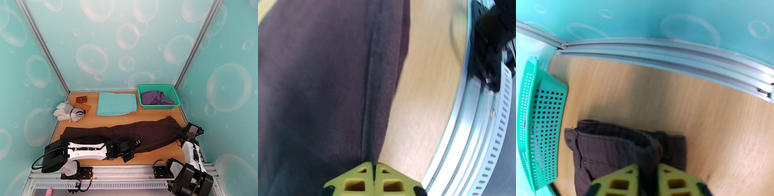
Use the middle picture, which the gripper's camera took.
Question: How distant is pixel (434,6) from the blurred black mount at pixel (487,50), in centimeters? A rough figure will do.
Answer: ~11 centimeters

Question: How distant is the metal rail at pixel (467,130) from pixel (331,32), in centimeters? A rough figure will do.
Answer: ~21 centimeters

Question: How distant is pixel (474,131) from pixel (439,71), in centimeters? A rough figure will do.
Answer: ~9 centimeters

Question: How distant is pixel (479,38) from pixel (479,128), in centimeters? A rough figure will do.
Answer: ~13 centimeters

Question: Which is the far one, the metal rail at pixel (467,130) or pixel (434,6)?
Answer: I'd go with pixel (434,6).

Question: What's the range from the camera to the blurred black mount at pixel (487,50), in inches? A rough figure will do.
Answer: 7 inches.

